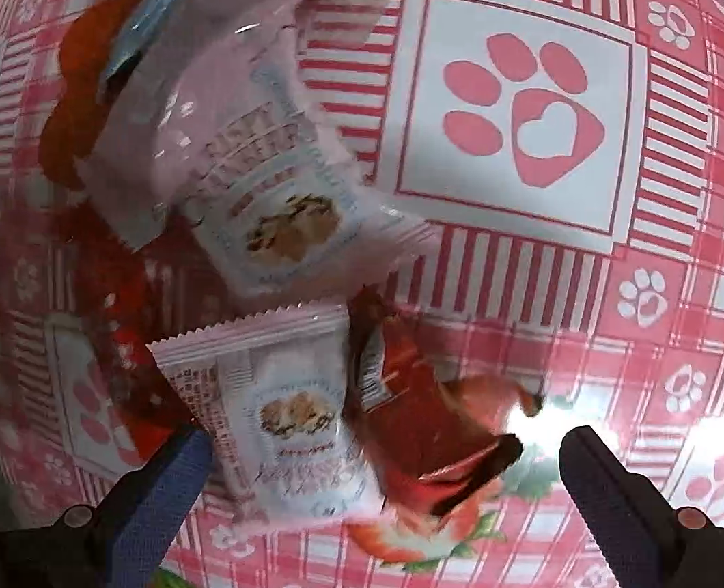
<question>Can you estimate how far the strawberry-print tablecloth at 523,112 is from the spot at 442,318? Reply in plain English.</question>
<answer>Straight line: 57 mm.</answer>
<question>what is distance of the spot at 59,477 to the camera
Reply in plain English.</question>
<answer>It's roughly 145 mm from the lens.</answer>
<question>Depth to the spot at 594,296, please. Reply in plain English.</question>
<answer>99 mm from the camera.</answer>
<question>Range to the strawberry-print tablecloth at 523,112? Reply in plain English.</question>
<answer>I'd estimate 94 mm.</answer>
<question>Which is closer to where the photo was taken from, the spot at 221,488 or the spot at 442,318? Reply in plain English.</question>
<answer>Looks like the spot at 442,318.</answer>
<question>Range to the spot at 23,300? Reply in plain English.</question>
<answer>128 mm.</answer>
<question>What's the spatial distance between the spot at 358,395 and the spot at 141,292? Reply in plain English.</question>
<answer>About 73 mm.</answer>
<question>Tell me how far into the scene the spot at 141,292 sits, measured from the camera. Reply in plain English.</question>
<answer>Estimated at 117 mm.</answer>
